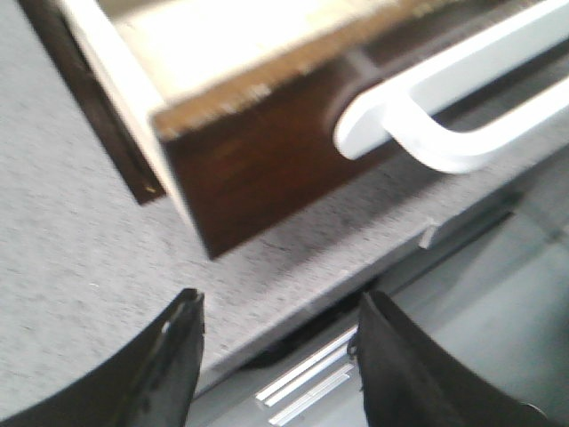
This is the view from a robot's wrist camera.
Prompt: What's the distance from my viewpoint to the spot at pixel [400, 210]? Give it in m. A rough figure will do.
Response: It's 0.31 m away.

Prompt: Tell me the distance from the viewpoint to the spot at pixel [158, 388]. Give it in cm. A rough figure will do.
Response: About 7 cm.

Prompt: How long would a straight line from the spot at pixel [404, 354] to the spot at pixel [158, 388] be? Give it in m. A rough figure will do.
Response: approx 0.04 m

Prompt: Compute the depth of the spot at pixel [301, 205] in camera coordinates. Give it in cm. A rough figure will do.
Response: I'd say 17 cm.

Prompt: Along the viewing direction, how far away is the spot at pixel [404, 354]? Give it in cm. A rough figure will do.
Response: Looks like 8 cm.

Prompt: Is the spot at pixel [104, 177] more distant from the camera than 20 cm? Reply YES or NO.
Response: YES

